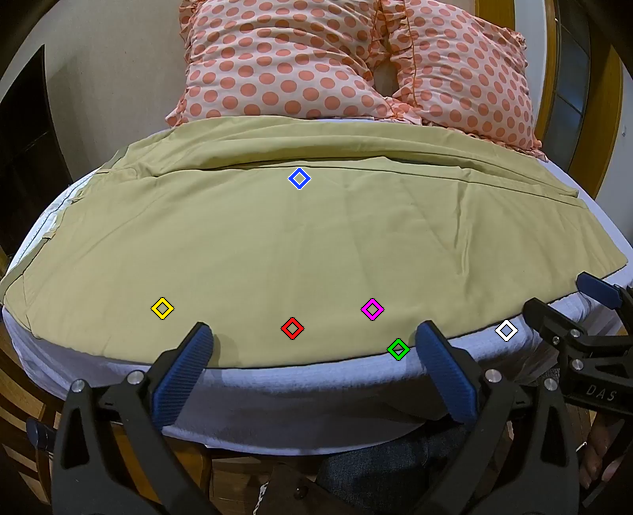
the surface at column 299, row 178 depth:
8.5 inches
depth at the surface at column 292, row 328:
4.4 inches
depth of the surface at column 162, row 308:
4.6 inches
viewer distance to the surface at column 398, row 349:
4.1 inches
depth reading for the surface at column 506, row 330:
4.0 inches
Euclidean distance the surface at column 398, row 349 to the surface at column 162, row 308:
5.0 inches
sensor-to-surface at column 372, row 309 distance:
4.6 inches
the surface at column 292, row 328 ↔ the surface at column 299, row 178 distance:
5.9 inches
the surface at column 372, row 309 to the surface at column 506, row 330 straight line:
3.3 inches
